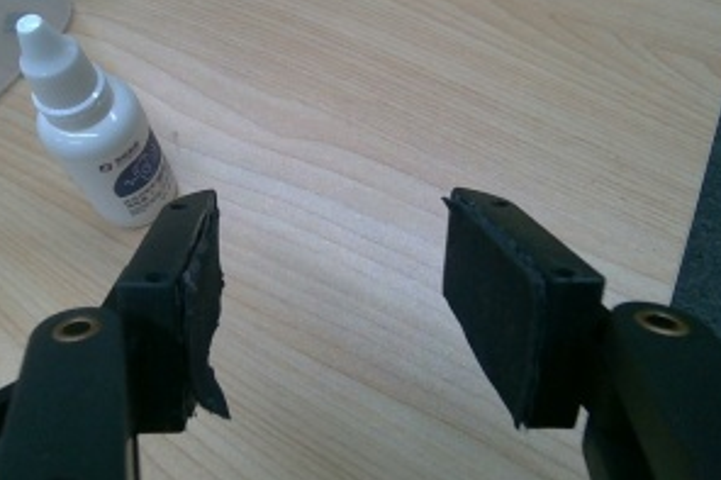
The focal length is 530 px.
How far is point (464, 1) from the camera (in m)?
0.239
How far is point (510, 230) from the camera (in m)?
0.083
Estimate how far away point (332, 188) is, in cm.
19.5
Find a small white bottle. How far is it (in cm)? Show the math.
Position in the image: (93, 125)
Opposite edges: (48, 150), (127, 85)
Apparent span = sqrt((127 - 48)**2 + (150 - 85)**2) = 102 px
Physical span ~ 2.9 cm
Distance from the camera = focal length * physical span / apparent span = 530 * 2.9 / 102 = 15.1 cm
